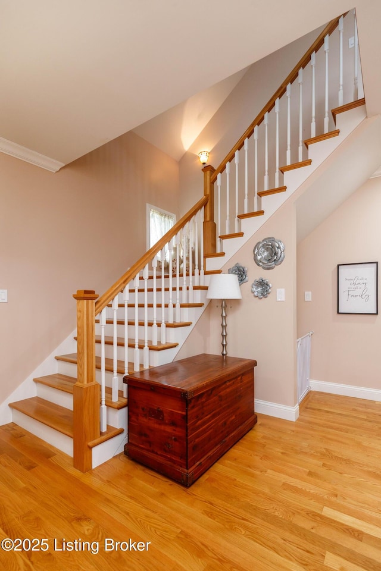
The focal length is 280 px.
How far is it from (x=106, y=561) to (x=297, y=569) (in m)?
0.80

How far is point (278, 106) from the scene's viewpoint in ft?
9.02

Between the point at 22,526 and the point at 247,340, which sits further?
the point at 247,340

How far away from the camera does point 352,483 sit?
169cm

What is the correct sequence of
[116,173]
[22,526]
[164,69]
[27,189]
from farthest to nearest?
1. [116,173]
2. [27,189]
3. [164,69]
4. [22,526]

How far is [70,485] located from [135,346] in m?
0.94

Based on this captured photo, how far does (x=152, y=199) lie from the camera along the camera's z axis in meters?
4.35

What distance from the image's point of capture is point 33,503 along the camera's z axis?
1.54 metres

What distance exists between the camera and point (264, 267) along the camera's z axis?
8.77 ft

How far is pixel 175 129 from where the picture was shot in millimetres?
4543

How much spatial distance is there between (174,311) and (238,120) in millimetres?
3227

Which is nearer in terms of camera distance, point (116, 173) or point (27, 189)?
point (27, 189)

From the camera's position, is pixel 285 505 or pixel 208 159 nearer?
pixel 285 505

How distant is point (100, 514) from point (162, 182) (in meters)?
4.24

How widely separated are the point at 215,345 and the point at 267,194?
161 centimetres

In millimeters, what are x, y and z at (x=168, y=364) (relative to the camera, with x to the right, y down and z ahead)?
(-180, 657, 2318)

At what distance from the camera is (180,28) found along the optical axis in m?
1.50

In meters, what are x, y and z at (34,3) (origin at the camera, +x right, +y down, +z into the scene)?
(-0.75, -1.35, 1.34)

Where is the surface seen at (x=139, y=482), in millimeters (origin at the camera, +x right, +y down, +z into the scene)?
(-311, 1203, 1714)

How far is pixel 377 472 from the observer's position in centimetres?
179

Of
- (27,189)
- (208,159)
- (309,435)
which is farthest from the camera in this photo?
(208,159)

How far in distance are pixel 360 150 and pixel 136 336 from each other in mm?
2576

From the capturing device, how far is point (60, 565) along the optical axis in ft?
3.91
